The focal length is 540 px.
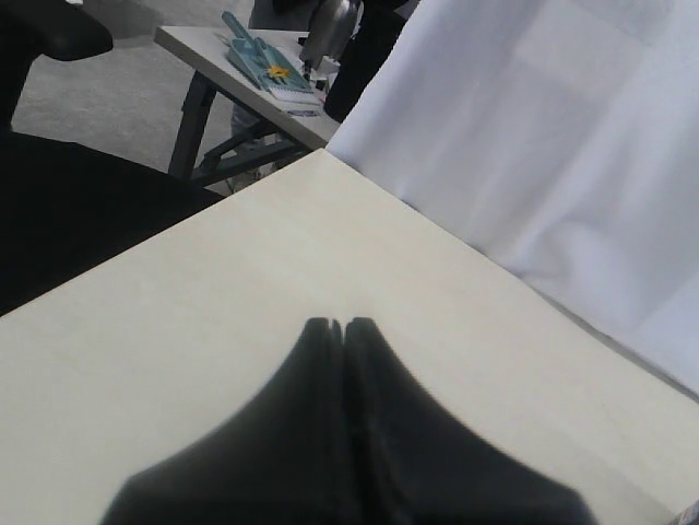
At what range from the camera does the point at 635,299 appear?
0.649 meters

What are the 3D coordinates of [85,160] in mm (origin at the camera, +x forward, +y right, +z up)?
(545, -263, 78)

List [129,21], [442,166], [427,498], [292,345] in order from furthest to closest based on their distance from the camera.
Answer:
[129,21] > [442,166] > [292,345] > [427,498]

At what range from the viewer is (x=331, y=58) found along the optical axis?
1.109 metres

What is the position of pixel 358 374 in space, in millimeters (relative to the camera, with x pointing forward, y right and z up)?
(90, 2, -23)

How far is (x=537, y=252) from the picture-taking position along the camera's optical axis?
681mm

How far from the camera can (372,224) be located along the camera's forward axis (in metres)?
0.633

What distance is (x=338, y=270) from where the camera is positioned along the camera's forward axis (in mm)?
520

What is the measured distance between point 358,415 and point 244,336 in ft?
1.051

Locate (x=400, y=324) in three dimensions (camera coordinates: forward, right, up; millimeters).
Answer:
(497, 49, -80)

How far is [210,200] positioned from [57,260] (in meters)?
0.188

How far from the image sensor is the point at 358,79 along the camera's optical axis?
2.892 ft

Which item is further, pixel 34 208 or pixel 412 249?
pixel 412 249

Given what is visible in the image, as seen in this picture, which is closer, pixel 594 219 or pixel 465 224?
pixel 594 219

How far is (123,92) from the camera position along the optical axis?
2.028 meters

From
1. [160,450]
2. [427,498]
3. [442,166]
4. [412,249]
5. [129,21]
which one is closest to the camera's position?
[427,498]

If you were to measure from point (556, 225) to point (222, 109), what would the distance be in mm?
826

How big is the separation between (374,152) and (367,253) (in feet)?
0.681

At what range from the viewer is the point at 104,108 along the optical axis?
1862 millimetres

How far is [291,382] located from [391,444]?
0.023 meters

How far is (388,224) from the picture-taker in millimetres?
654

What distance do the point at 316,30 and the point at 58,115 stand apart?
1036 millimetres

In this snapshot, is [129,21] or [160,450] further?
[129,21]
